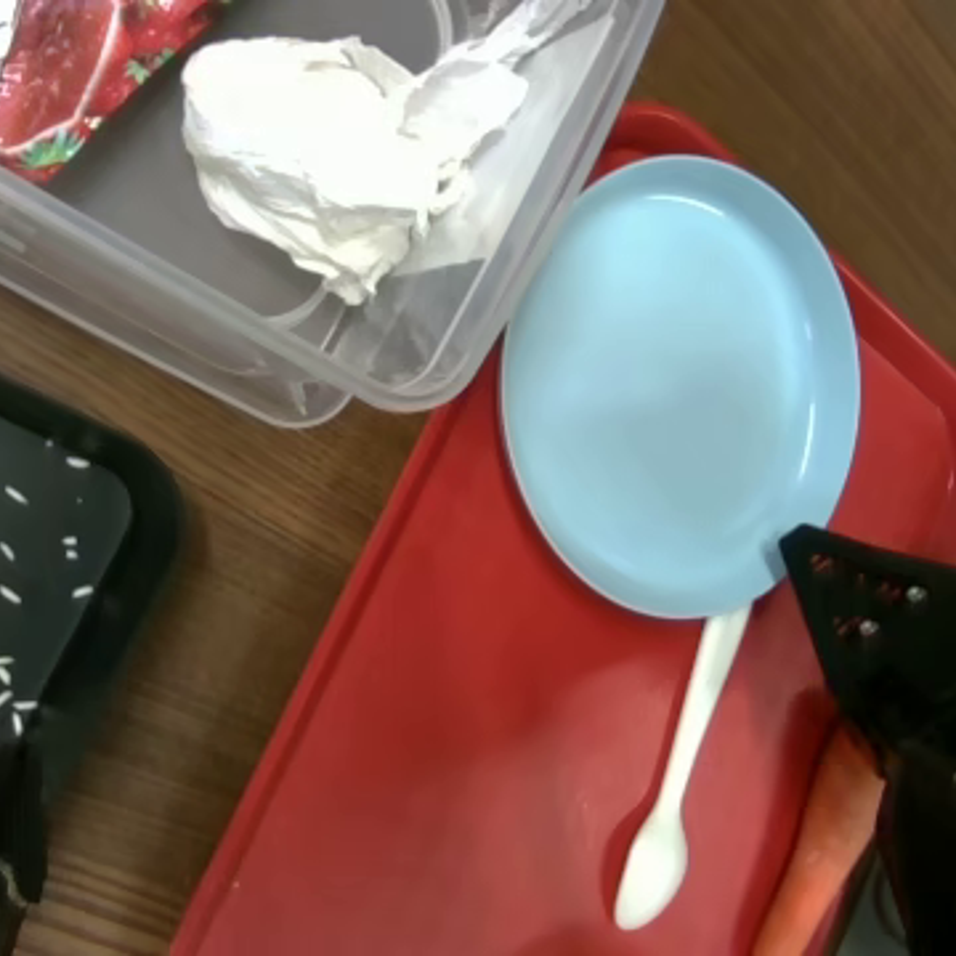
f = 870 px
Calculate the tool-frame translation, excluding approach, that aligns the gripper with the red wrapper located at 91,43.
Left by 10.8cm and up by 7.7cm
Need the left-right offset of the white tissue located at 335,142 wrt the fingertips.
Left by 3.7cm
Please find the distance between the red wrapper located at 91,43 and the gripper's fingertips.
24.3cm
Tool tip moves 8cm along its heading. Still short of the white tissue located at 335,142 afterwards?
Yep
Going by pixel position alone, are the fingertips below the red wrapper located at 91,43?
Yep
